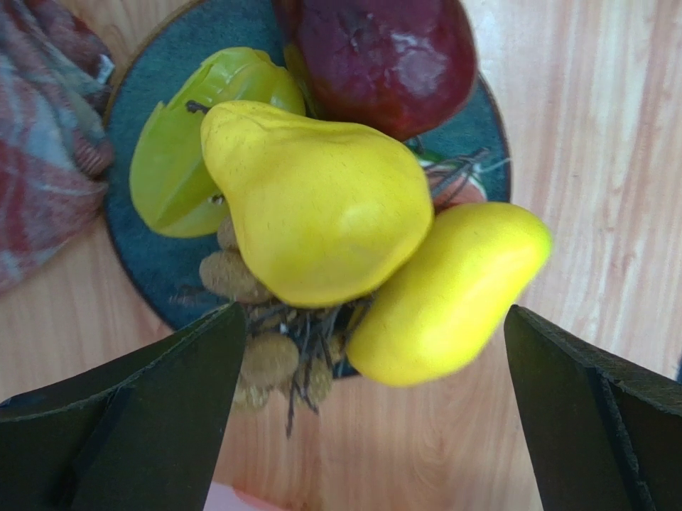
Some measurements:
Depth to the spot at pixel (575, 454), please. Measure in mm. 94 millimetres from the camera.
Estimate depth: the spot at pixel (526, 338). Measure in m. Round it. Approximately 0.13 metres.
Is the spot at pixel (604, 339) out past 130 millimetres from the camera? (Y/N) Y
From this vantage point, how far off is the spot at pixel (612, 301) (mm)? It's roughly 294 millimetres from the lens.
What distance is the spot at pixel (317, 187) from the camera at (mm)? That's 144 millimetres.
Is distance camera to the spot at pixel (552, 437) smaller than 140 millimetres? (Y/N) Y
